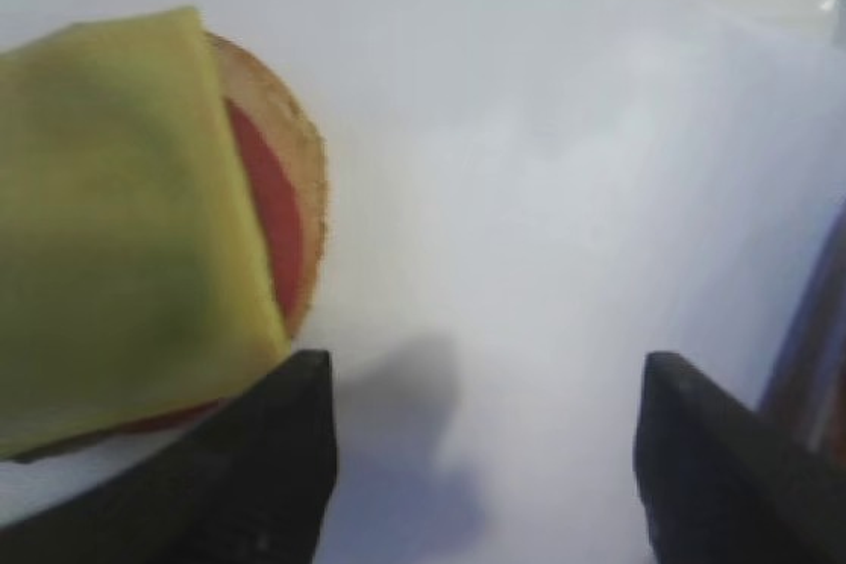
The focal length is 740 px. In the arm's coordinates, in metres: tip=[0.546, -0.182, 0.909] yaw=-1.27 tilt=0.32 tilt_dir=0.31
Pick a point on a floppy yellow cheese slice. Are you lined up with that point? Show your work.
Floppy yellow cheese slice: pixel (140, 311)
Going straight down, the gripper lands at: (485, 329)
Offset right in the image ≈ -0.072 m
Offset up in the image ≈ 0.011 m
Image right, in the arm's axes = (cos(yaw), sin(yaw)) = (cos(-1.27), sin(-1.27)) = (0.296, -0.955)
Image up, in the arm's axes = (-sin(yaw), cos(yaw)) = (0.955, 0.296)
Move = offset right × image right + offset up × image up = -0.072 × (0.296, -0.955) + 0.011 × (0.955, 0.296) = (-0.011, 0.072) m
Goal = tip + move = (0.546, -0.182) + (-0.011, 0.072) = (0.535, -0.110) m
Length of the move = √((-0.011)² + 0.072²) = 0.073 m
Lined up (within 0.02 m)? 0.073 ≥ 0.02, so no
